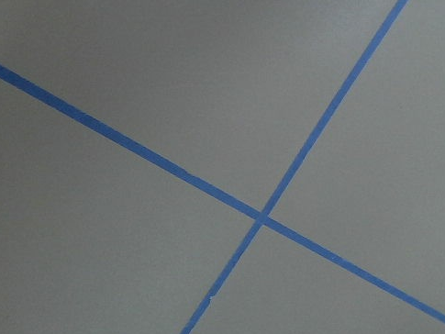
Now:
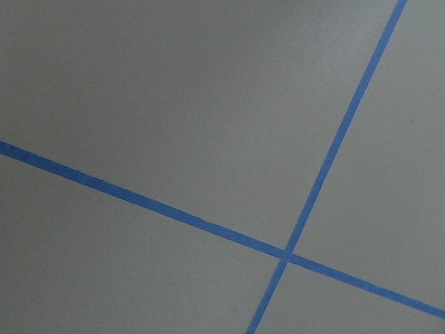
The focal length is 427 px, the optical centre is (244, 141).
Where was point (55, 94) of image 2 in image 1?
[59, 27]
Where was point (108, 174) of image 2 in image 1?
[101, 114]
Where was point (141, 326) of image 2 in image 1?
[115, 264]
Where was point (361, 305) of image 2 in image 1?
[325, 274]
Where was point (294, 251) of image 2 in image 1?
[270, 215]
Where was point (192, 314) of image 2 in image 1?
[164, 259]
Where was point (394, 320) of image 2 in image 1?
[354, 293]
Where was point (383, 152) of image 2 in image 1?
[368, 133]
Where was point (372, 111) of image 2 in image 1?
[364, 92]
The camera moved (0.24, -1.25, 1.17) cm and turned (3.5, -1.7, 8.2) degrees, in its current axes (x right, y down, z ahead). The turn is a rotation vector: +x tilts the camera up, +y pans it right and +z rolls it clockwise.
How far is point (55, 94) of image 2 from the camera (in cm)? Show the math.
In image 1: (59, 27)
Lens distortion: small
With the camera's turn undone = (59, 27) rotated by (-3.5, 1.7, -8.2) degrees = (64, 81)
Disparity in y = 81 - 94 = -13 px
Pixels from centre = 81 - 141 = -60 px
Depth = (focal length · move down - pixels from centre · move ahead) / disparity = (427 · (-1.25) - (-60) · 1.17) / (-13) = (-533.75 - (-70.2)) / (-13) = -463.55 / (-13) = 35.7 cm
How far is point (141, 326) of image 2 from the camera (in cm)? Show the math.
In image 1: (115, 264)
Lens distortion: small
With the camera's turn undone = (115, 264) rotated by (-3.5, 1.7, -8.2) degrees = (147, 308)
Disparity in y = 308 - 326 = -18 px
Pixels from centre = 308 - 141 = 167 px
Depth = (focal length · move down - pixels from centre · move ahead) / disparity = (427 · (-1.25) - 167 · 1.17) / (-18) = (-533.75 - 195.39) / (-18) = -729.14 / (-18) = 40.5 cm
